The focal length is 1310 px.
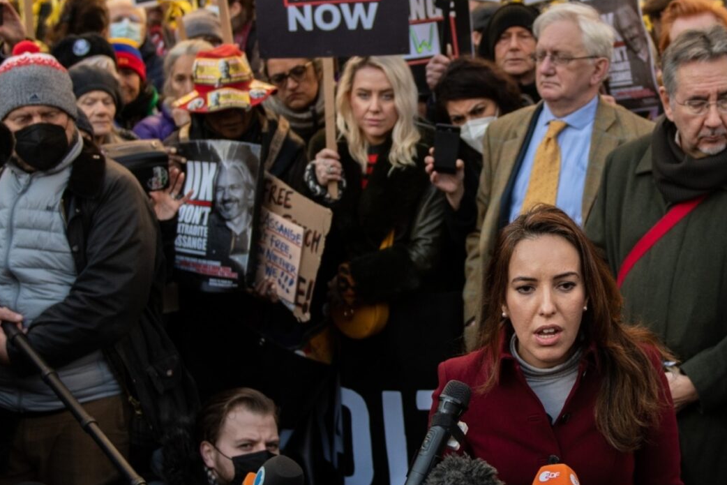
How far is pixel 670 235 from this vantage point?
13.5 feet

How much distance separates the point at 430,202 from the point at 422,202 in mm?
31

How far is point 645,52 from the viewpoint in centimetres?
743

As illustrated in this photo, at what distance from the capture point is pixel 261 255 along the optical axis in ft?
17.2

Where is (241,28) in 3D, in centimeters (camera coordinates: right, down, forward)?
(-87, -155, 965)

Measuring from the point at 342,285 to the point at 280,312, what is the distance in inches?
11.6

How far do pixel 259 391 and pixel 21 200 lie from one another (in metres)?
1.15

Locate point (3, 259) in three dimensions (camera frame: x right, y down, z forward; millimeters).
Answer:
(-1234, 61, 4700)

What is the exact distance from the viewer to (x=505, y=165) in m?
4.96

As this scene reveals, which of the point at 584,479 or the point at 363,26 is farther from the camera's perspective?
the point at 363,26

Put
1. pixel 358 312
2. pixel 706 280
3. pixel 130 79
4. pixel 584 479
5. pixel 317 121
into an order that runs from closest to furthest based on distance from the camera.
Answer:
pixel 584 479, pixel 706 280, pixel 358 312, pixel 317 121, pixel 130 79

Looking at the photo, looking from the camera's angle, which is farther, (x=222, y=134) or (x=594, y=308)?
(x=222, y=134)

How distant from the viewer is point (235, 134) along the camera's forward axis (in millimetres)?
5636

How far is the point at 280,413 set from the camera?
215 inches

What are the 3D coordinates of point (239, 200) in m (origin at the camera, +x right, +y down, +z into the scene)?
(-0.48, -0.17, 5.27)

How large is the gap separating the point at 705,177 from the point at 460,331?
5.15ft

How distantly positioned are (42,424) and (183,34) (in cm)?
522

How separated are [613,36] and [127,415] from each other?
7.60 feet

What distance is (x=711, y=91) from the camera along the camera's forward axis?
401 cm

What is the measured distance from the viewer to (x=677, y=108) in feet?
13.5

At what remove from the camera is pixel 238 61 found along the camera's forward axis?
5.57 m

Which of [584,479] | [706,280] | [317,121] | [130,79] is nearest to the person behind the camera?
[584,479]

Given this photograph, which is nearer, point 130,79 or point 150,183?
point 150,183
